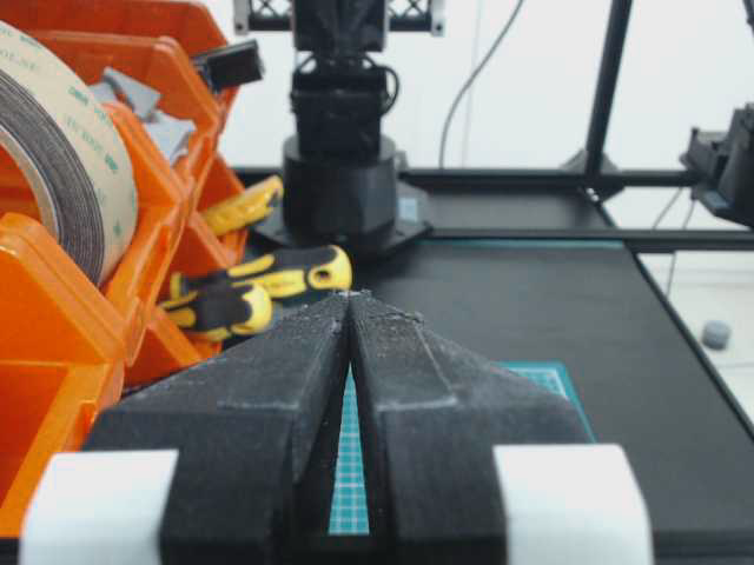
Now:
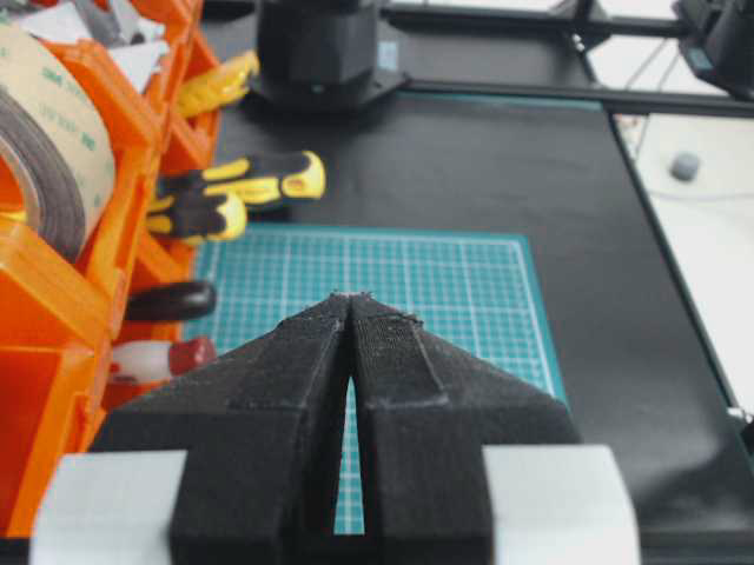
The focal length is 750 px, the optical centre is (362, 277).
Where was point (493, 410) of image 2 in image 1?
on the gripper
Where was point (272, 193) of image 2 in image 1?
[298, 286]
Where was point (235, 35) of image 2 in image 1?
hidden
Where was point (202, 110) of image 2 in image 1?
[228, 229]
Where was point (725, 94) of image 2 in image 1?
[745, 229]
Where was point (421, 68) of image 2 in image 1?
[441, 221]
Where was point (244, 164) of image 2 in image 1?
[269, 259]
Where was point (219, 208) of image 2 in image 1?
[245, 296]
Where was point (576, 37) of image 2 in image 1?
[590, 190]
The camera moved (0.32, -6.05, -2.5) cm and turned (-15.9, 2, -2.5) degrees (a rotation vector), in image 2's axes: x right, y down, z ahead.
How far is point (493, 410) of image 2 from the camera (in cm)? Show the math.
Match in image 1: it moves with the camera, so can't triangulate
Estimated depth: about 7.9 cm
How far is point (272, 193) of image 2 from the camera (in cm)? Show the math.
Match in image 1: (298, 286)
Lens distortion: small
Corrected for the turn = (298, 286) rotated by (15.9, -2, 2.5) degrees = (273, 69)
Shift in y = 69 - 193 = -124 px
Pixels from centre = 69 - 277 = -208 px
Depth = (focal length * move down - pixels from centre * move ahead) / shift = (750 * (-6.05) - (-208) * (-2.5)) / (-124) = (-4537.5 - 520) / (-124) = -5057.5 / (-124) = 40.8 cm
